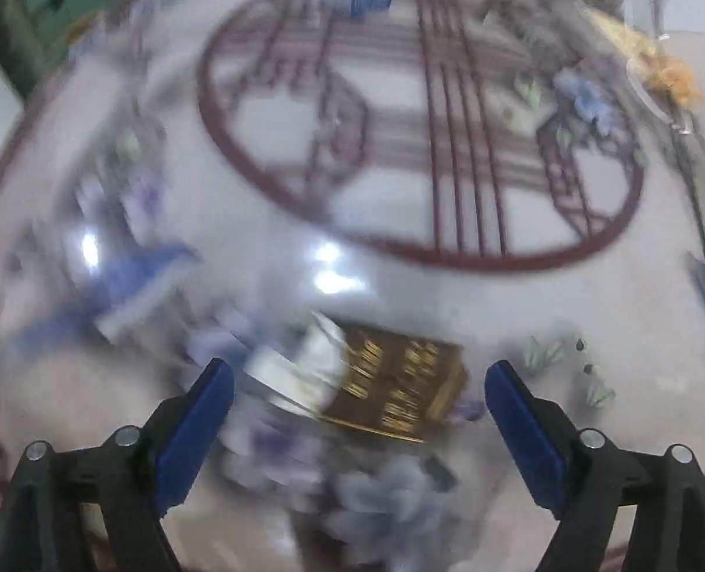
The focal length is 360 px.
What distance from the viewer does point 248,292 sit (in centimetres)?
18.1

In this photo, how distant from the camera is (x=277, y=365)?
0.469 feet

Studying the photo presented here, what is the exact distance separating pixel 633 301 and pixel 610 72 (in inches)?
12.69

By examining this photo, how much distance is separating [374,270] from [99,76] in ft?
1.076

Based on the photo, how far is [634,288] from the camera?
0.654ft

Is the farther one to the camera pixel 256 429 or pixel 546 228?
pixel 546 228

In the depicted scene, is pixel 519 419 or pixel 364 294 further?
pixel 364 294

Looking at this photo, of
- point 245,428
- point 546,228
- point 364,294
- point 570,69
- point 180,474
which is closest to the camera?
point 180,474

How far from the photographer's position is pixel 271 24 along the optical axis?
0.265 metres

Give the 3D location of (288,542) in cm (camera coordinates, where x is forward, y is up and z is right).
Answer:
(14.0, -12.7, -3.2)

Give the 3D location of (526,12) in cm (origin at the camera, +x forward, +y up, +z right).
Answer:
(32.5, 36.0, 23.0)

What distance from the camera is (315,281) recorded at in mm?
186

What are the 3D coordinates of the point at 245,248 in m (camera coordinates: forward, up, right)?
(0.189, 0.021, -0.058)

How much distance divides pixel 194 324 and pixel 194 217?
0.212 ft

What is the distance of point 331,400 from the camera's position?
14.0cm

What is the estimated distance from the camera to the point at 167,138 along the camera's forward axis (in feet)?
0.695

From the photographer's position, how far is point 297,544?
0.140 meters

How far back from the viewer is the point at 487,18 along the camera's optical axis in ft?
0.989

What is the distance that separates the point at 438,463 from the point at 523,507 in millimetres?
61

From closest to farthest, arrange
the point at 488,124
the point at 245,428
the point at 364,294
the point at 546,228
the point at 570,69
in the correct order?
1. the point at 245,428
2. the point at 364,294
3. the point at 546,228
4. the point at 488,124
5. the point at 570,69

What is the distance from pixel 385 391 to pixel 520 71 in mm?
313

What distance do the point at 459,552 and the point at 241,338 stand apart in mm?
162
